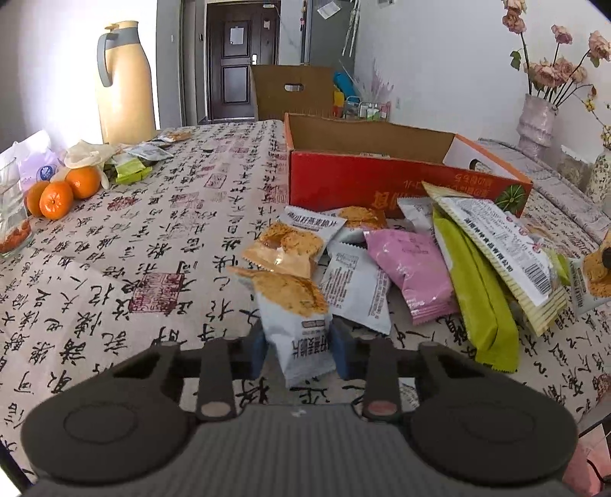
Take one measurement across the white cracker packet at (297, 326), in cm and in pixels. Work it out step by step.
Real size ≈ 5.7 cm
Endpoints: (273, 271), (320, 375)
Size in the image = sqrt((320 - 273)^2 + (375 - 271)^2) = 114 px
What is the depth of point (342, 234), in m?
0.244
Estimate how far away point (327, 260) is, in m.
0.241
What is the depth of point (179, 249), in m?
0.243
